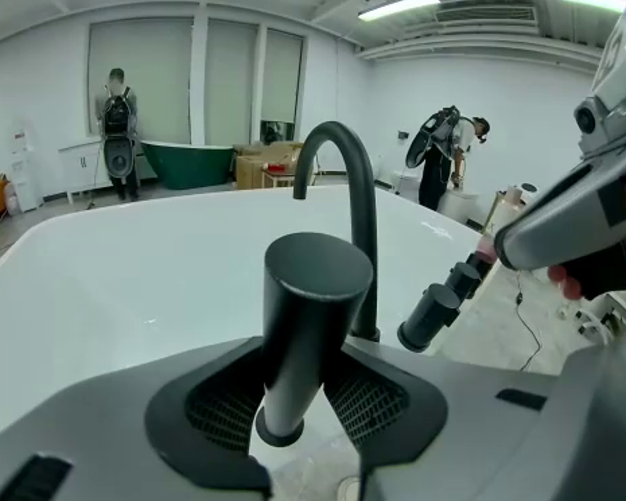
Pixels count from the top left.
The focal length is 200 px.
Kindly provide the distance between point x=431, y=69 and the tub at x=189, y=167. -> 395.9 cm or so.
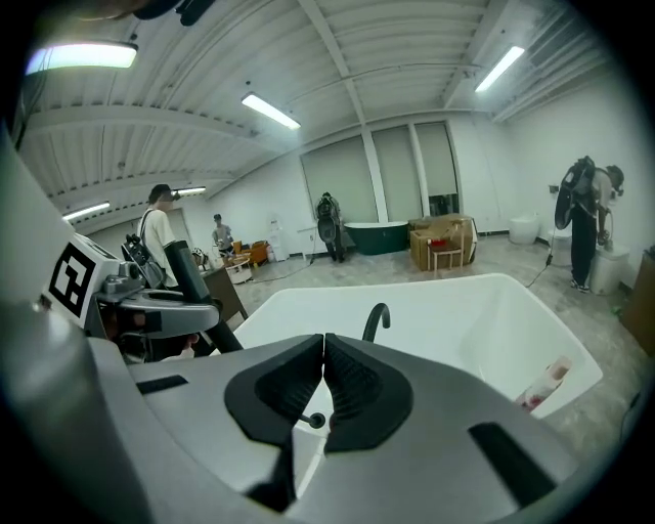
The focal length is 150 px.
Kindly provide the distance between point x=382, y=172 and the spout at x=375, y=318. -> 344.1 cm or so.
